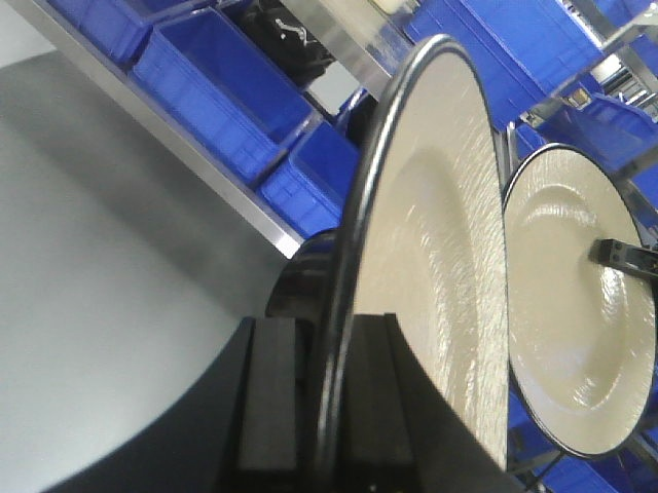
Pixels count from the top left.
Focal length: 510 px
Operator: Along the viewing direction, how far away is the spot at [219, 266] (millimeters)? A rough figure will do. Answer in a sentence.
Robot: The spot at [219, 266] sits about 1515mm away.
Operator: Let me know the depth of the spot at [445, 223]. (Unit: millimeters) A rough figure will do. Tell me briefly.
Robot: About 204mm.
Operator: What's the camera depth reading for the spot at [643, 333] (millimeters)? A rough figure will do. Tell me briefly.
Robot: 433mm, roughly.
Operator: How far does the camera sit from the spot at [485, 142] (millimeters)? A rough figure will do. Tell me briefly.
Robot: Close to 214mm.
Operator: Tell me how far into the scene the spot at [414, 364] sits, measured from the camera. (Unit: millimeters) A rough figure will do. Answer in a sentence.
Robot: It's roughly 95mm from the lens.
